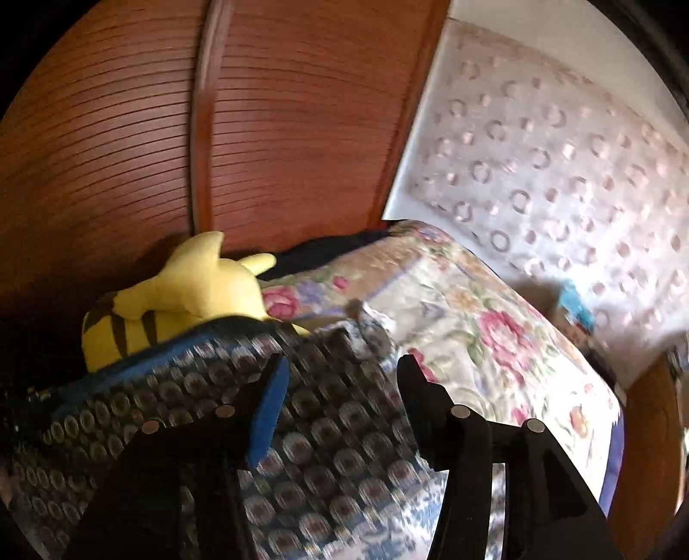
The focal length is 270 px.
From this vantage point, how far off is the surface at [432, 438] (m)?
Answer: approximately 0.067 meters
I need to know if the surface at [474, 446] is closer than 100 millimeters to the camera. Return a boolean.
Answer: true
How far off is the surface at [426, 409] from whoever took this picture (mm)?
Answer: approximately 76 millimeters
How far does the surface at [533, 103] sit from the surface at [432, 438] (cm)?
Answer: approximately 107.4 centimeters
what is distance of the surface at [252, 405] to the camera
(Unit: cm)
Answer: approximately 7.2 centimeters
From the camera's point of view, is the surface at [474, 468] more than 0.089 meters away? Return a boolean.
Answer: false
